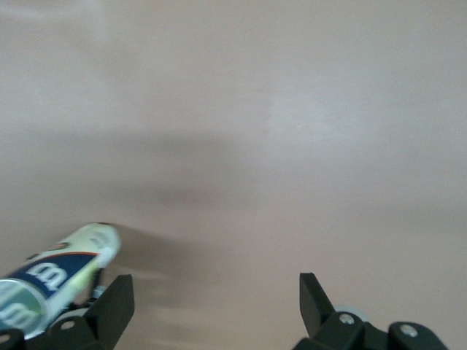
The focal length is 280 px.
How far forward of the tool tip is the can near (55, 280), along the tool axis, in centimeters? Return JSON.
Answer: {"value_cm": 16}
